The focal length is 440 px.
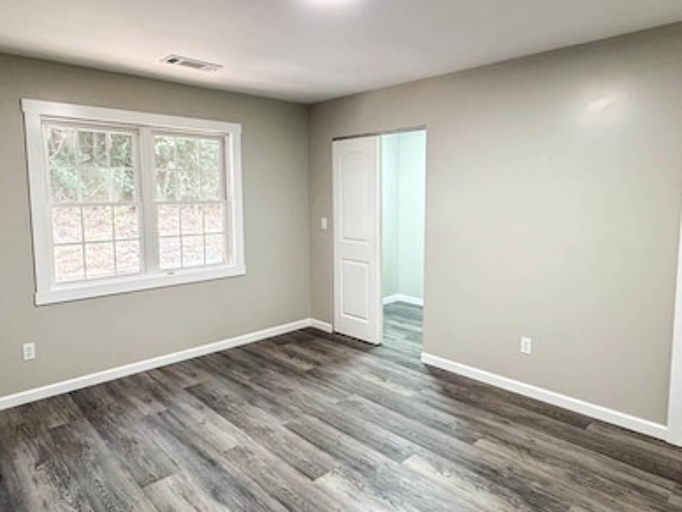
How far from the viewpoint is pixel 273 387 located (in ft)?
11.5

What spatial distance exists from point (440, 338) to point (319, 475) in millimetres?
1843

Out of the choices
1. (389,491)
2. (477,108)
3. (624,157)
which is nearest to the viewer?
(389,491)

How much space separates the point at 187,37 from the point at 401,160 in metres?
4.00

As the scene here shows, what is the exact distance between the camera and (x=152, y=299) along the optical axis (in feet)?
12.5

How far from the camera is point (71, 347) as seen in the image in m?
3.38

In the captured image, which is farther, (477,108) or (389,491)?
(477,108)

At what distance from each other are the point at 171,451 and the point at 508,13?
3.17 metres

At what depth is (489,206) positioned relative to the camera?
11.5ft

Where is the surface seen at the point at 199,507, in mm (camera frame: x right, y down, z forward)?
(-707, 1234, 2185)

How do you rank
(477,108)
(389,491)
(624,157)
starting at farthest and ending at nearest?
1. (477,108)
2. (624,157)
3. (389,491)

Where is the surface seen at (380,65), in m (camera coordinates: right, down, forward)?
(0.29, -1.47, 3.32)

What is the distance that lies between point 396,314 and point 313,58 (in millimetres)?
3568

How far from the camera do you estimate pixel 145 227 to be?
3.74 m

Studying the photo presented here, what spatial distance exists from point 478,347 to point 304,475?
6.13ft

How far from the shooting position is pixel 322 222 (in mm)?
4869

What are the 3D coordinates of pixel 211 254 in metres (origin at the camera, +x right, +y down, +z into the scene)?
(-1.31, -0.03, 4.32)

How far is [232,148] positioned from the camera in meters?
4.22

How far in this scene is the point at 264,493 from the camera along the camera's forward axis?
2.30 metres

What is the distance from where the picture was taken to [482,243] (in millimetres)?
3582

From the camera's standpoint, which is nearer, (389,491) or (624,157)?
(389,491)

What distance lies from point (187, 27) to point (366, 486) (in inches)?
108

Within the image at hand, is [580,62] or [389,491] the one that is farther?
[580,62]
